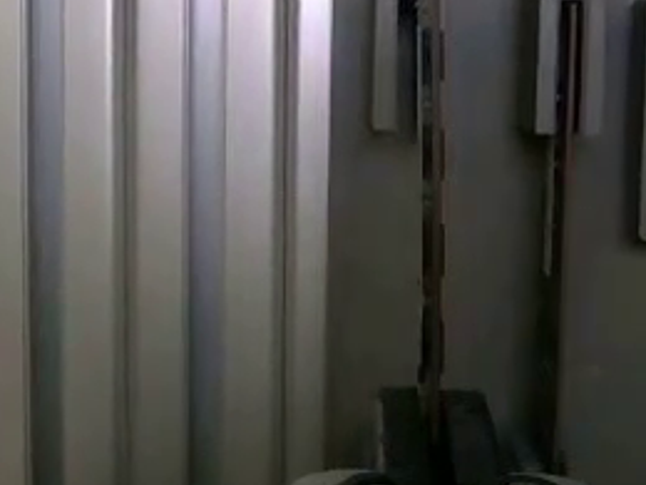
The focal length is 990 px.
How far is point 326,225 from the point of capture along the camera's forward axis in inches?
9.65

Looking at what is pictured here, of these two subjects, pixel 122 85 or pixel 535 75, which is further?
pixel 122 85

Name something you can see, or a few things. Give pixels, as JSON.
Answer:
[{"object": "ram", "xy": [436, 180]}]

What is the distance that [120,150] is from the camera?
243 millimetres

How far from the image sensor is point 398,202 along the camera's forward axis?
0.781ft

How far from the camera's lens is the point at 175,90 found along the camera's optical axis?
24.1cm

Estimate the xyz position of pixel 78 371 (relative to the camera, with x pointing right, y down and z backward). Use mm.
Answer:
(-61, 31, -253)

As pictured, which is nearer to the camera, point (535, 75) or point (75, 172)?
point (535, 75)

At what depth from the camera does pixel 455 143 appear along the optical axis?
0.768 feet

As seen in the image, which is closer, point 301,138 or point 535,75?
point 535,75

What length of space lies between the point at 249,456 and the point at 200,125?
0.084 m

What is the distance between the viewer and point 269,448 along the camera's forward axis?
0.256 meters

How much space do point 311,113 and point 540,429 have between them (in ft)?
0.313

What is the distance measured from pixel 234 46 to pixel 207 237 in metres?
0.048

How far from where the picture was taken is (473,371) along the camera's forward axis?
0.804 ft

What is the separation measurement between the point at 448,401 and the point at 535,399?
9.8cm

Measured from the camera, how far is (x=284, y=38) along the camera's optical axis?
9.37 inches

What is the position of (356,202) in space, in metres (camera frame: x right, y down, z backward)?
(0.008, -0.010, -0.239)
